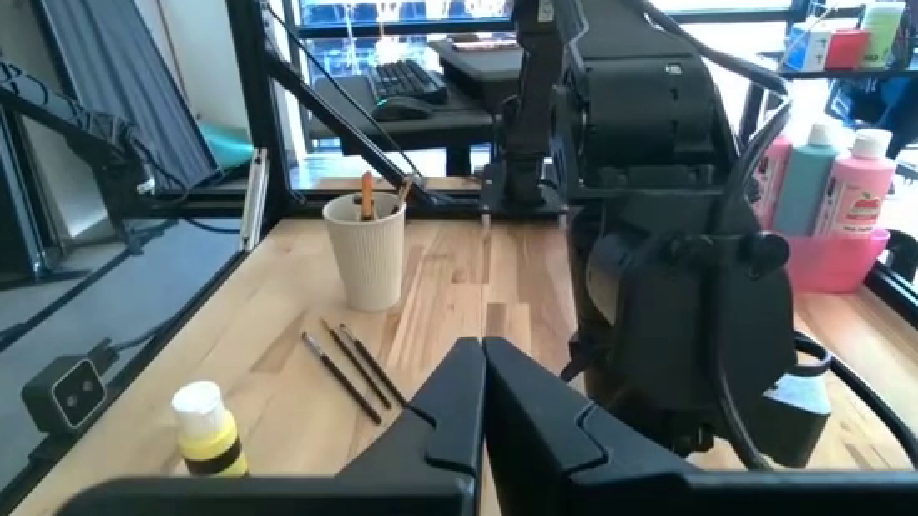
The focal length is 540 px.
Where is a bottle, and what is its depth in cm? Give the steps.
Location: (863, 171)
Endpoints: (841, 236), (876, 131)
Size in pixels = √((876 - 841)² + (236 - 131)²) = 111 px
Real size ≈ 10.2 cm
Depth = focal length · real size / size in pixels = 540 · 10.2 / 111 = 49.6 cm
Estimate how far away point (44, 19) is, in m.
2.307
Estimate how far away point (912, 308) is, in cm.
51.4
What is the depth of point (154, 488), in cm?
3.5
